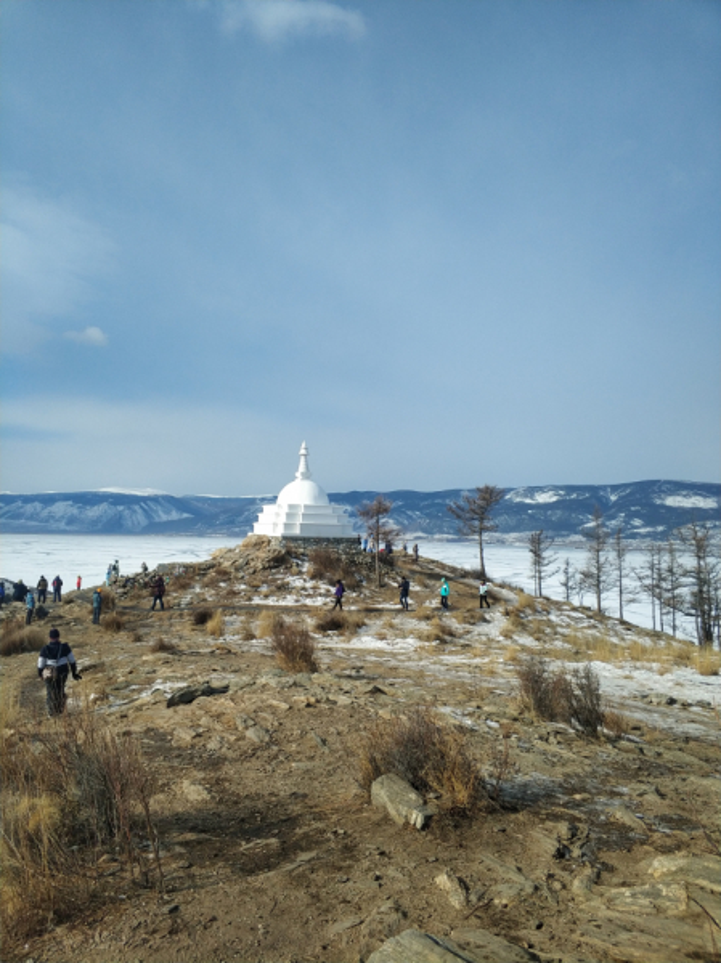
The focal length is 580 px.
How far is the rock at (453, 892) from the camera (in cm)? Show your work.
Opposite edges: (441, 872), (467, 906)
Real span: about 27.9 cm
Apparent span = sqrt((467 - 441)^2 + (906 - 872)^2) = 43 px
Distance from the camera = focal length * real span / apparent span = 580 * 27.9 / 43 = 376.3 cm
